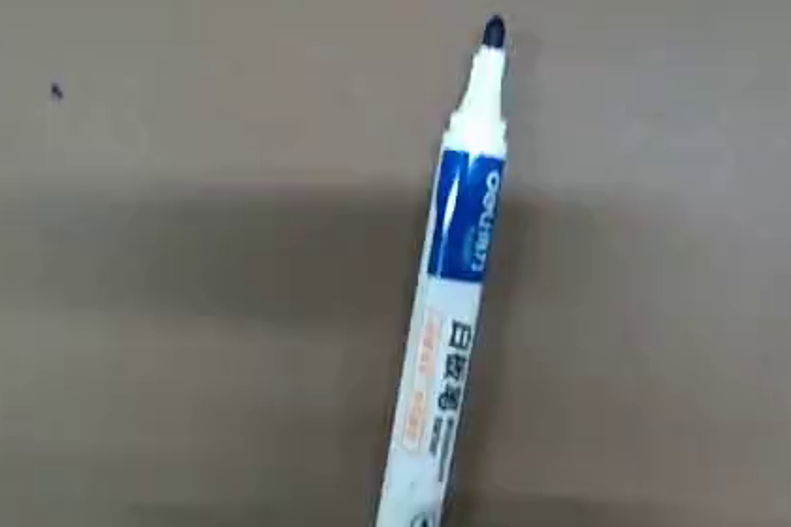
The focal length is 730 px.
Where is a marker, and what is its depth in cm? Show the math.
Position in the image: (441, 317)
Endpoints: (413, 302), (478, 313)
Size in pixels = sqrt((478 - 413)^2 + (313 - 302)^2) = 66 px
Actual size: about 1.5 cm
Distance = focal length * actual size / size in pixels = 730 * 1.5 / 66 = 16.6 cm
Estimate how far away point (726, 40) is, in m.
0.162
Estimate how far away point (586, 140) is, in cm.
16.8
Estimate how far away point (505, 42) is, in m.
0.166
